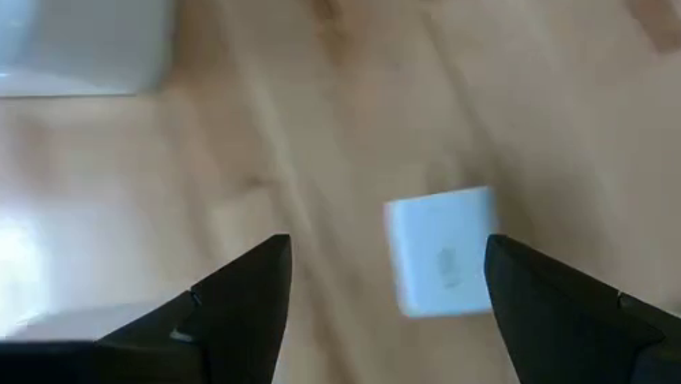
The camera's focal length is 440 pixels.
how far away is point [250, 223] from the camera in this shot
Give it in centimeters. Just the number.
21.9

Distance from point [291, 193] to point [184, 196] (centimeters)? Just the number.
6.1

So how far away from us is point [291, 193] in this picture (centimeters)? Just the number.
21.2

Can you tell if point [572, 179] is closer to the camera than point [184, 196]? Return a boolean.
true

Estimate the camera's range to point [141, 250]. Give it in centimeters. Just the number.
24.2

